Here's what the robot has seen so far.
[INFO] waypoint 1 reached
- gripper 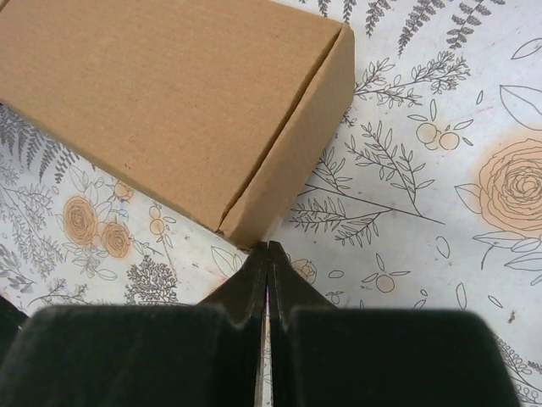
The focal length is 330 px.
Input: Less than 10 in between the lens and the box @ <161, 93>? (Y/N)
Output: Y
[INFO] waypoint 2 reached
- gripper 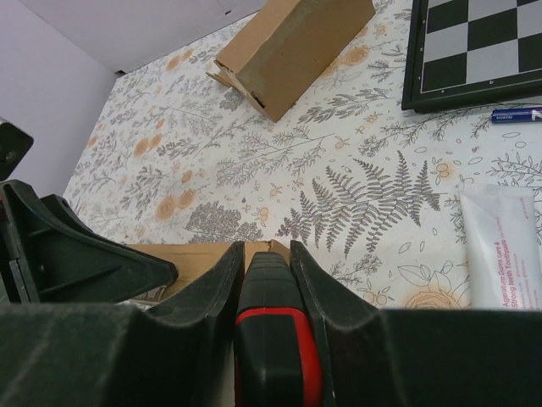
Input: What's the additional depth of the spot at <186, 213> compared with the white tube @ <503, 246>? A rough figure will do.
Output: about 9 in
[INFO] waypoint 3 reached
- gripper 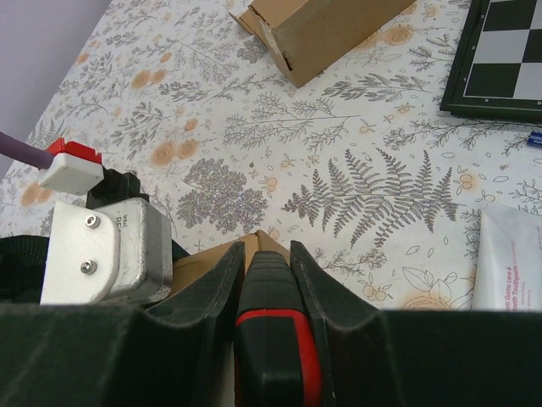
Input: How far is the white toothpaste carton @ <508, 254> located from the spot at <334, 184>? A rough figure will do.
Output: about 6 in
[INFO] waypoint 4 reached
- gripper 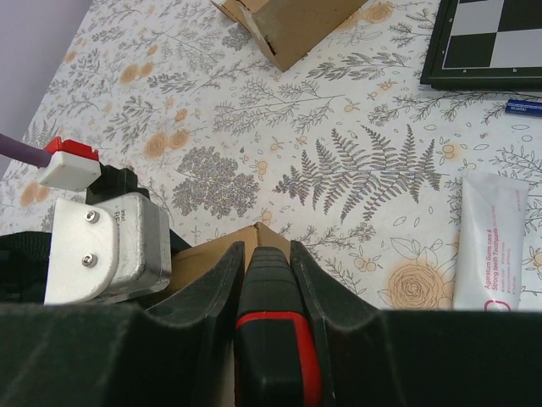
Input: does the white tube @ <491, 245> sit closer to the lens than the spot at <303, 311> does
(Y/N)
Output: N
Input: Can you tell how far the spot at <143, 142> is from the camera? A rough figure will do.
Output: about 18 in
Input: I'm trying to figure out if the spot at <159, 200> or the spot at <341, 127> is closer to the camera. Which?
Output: the spot at <341, 127>
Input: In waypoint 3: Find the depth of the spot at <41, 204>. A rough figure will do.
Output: about 21 in
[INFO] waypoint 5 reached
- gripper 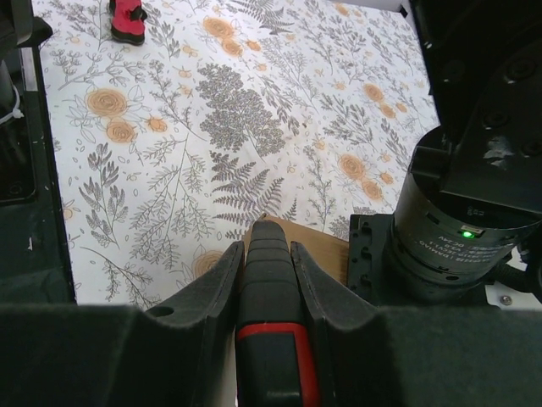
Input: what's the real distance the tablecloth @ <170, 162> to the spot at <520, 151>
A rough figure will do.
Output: about 12 in
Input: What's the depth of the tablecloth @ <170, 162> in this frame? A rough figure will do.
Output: about 14 in
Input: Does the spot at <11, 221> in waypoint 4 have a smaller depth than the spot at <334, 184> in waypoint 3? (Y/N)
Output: N
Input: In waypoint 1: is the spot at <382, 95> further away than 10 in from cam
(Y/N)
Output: N
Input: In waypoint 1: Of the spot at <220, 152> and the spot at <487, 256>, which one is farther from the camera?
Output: the spot at <487, 256>
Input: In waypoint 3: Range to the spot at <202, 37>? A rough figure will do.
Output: about 20 in
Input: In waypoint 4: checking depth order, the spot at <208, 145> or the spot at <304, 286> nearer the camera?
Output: the spot at <304, 286>
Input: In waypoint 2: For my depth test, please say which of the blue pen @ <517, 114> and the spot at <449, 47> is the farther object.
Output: the spot at <449, 47>
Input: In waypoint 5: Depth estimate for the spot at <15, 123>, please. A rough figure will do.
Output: about 12 in
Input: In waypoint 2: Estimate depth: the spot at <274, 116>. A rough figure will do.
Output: about 16 in
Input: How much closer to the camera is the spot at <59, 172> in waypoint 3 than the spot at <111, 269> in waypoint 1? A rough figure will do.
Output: 5 in
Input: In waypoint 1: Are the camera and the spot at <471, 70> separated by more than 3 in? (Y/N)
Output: Y
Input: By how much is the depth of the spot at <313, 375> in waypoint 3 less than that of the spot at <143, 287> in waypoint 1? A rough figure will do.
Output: 7 in
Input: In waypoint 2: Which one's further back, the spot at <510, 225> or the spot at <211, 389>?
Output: the spot at <510, 225>
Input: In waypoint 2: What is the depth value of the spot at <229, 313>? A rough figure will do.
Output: about 4 in
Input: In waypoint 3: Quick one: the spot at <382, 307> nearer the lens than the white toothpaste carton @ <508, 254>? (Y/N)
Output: N
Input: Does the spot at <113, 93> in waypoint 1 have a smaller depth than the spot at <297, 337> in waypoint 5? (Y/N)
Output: N
